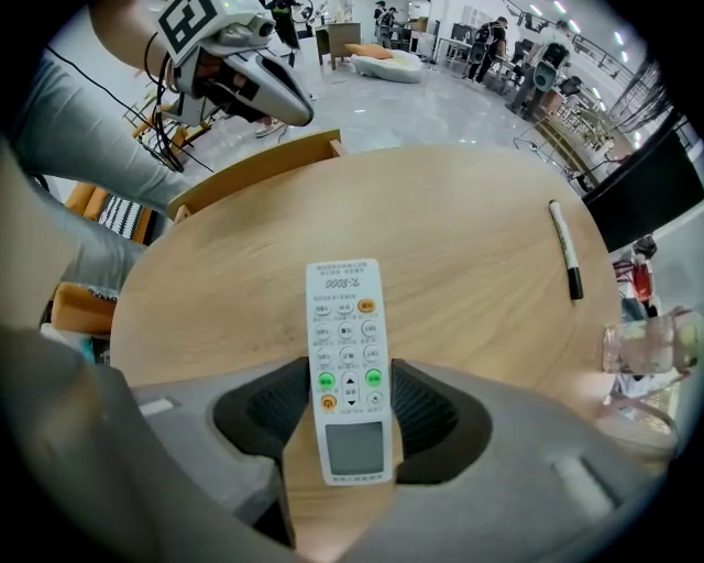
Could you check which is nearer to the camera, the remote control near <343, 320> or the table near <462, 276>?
the remote control
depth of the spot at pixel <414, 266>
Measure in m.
0.123 m
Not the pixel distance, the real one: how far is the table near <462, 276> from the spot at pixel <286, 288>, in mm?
140 mm
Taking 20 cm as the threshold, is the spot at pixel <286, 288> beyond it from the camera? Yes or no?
no
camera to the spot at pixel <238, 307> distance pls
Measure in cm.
11.9 cm
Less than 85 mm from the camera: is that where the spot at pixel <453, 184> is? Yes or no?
no
